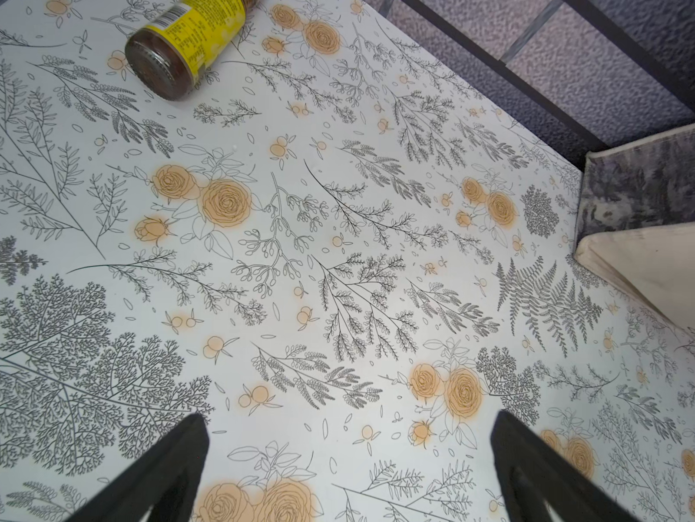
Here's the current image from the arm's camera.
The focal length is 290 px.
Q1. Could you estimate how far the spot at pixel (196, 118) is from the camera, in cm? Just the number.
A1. 24.3

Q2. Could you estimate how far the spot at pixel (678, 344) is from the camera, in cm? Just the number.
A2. 38.6

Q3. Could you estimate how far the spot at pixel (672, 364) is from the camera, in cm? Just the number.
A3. 37.3

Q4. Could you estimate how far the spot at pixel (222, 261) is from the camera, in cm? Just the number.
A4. 22.5

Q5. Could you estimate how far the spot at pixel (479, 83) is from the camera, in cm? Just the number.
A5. 37.5

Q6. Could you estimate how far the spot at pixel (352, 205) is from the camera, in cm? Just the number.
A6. 27.3

